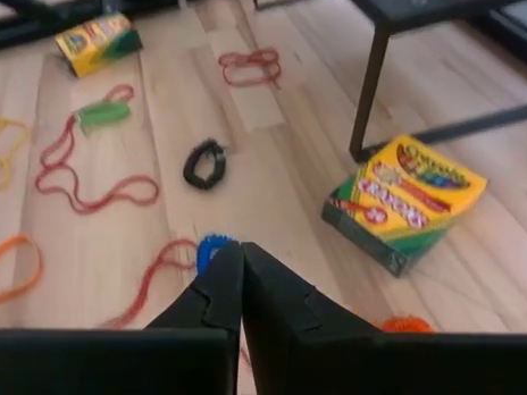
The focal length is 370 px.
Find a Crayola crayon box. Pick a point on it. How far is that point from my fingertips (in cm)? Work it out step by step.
Where the fingertips would meet: pixel (245, 256), depth ≈ 10.9 cm
Crayola crayon box: pixel (393, 208), depth ≈ 26.3 cm
Ahead = object depth − fingertip depth = 26.3 − 10.9 = 15.4 cm
Right of the fingertips ≈ 12.1 cm
Down from the fingertips ≈ -0.8 cm
Total distance = √(ahead² + right² + down²) = √(15.4² + 12.1² + (-0.8)²) = 19.6 cm
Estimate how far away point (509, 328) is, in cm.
23.0
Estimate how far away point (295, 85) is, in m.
0.402
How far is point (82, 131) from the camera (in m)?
0.411
